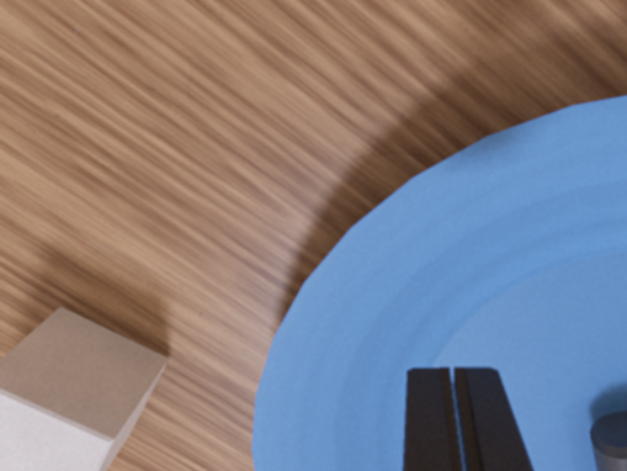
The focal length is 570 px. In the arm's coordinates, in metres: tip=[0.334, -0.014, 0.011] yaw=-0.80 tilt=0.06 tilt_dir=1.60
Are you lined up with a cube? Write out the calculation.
Cube: pixel (68, 408)
Spot straight below the gripper: (441, 251)
Gap right in the image ≈ -0.103 m
Gap up in the image ≈ -0.040 m
Image right, in the arm's axes = (cos(yaw), sin(yaw)) = (cos(-0.80), sin(-0.80)) = (0.697, -0.717)
Image up, in the arm's axes = (-sin(yaw), cos(yaw)) = (0.717, 0.697)
Move = gap right × image right + gap up × image up = -0.103 × (0.697, -0.717) + (-0.040) × (0.717, 0.697) = (-0.100, 0.046) m
Goal = tip + move = (0.334, -0.014) + (-0.100, 0.046) = (0.234, 0.032) m
Length of the move = √((-0.100)² + 0.046²) = 0.110 m
Lined up (within 0.02 m)? 0.110 ≥ 0.02, so no
